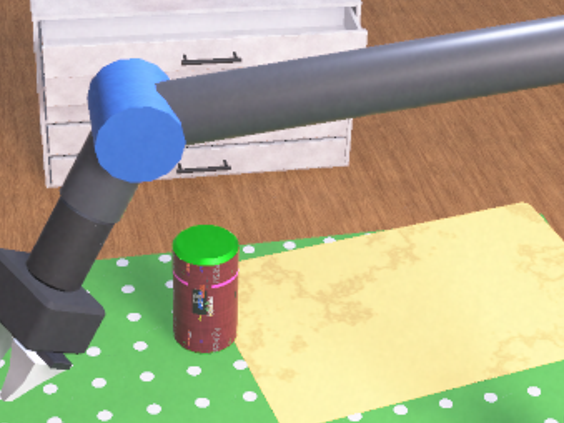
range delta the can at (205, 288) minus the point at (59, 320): 15.6 inches
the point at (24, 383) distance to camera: 38.1 inches
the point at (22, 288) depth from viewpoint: 37.4 inches
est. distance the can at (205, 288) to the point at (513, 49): 20.4 inches
